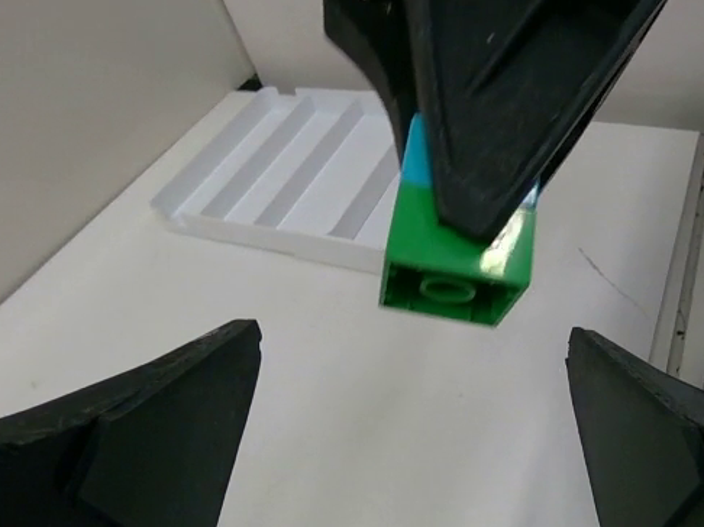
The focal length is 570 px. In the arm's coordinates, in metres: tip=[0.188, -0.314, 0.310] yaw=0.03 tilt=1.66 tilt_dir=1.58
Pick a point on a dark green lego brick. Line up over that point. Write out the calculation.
Dark green lego brick: at (441, 272)
Where the gripper would land: (409, 341)
Offset right in the picture ≈ 0.012 m
Offset up in the picture ≈ -0.001 m
Picture right, in the arm's axes = (cos(yaw), sin(yaw)) = (cos(0.03), sin(0.03)) = (1.000, 0.030)
Picture up, in the arm's axes = (-sin(yaw), cos(yaw)) = (-0.030, 1.000)
Move = offset right × picture right + offset up × picture up = 0.012 × (1.000, 0.030) + (-0.001) × (-0.030, 1.000) = (0.012, -0.001) m
Goal = tip + move = (0.188, -0.314) + (0.012, -0.001) = (0.200, -0.315) m
Length of the move = √(0.012² + (-0.001)²) = 0.012 m
Lined up to begin with (within 0.02 m)? 0.012 < 0.02, so yes
